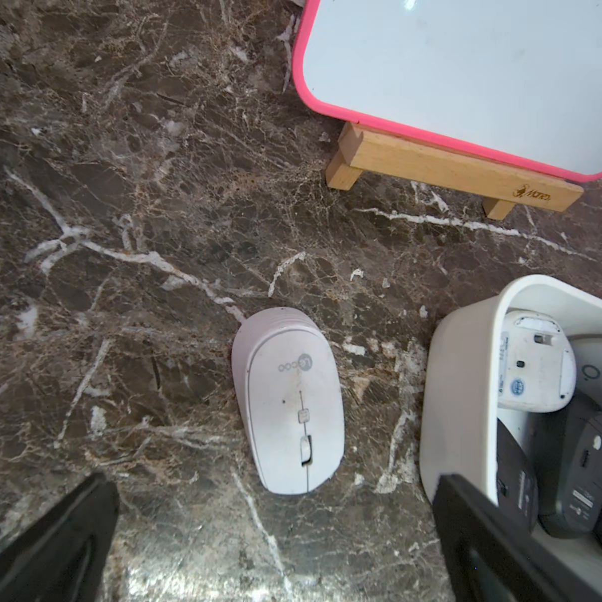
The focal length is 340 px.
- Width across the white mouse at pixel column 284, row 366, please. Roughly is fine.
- 58 millimeters
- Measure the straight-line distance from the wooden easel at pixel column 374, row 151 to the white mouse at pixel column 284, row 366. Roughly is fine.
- 127 millimeters
